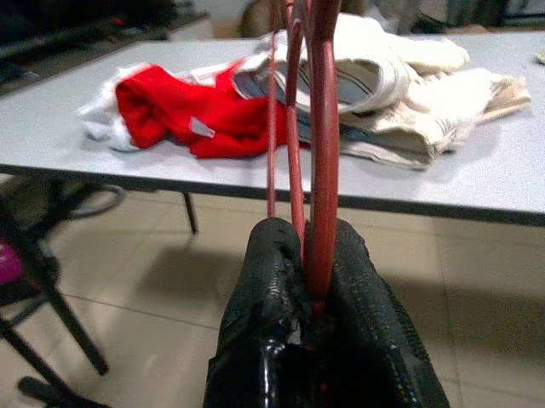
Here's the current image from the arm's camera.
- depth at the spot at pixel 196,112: 0.40m.
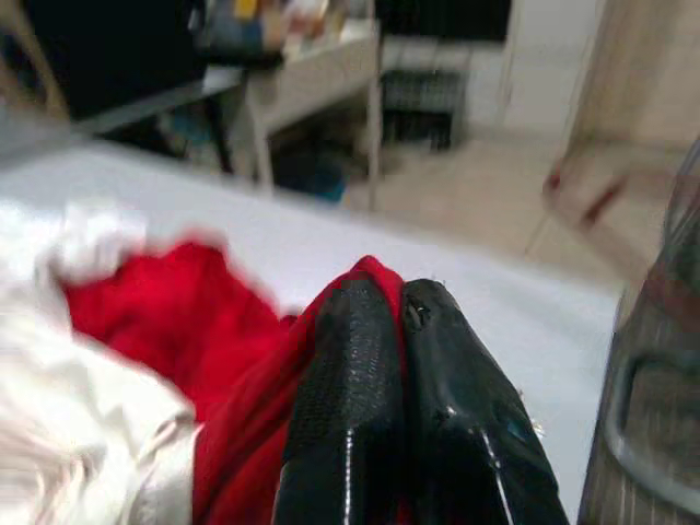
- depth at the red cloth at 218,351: 0.25m.
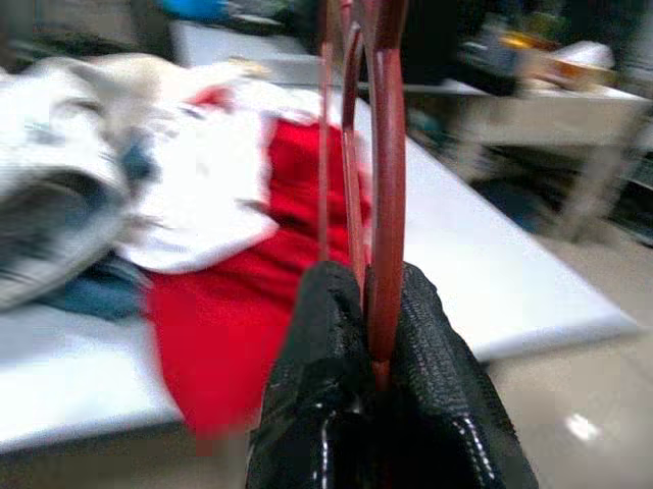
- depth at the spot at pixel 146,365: 0.25m.
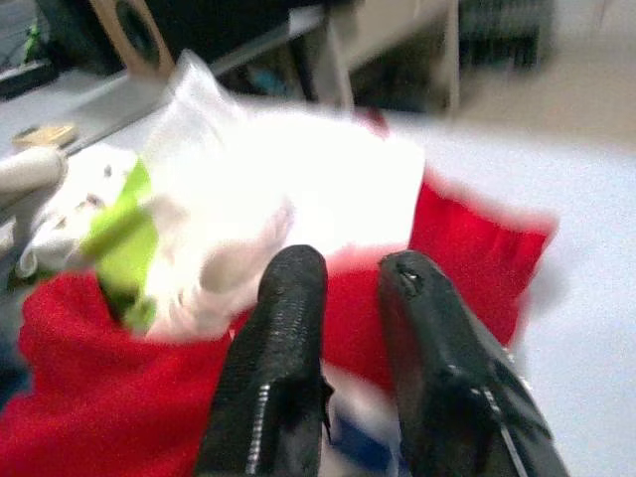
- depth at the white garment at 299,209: 0.15m.
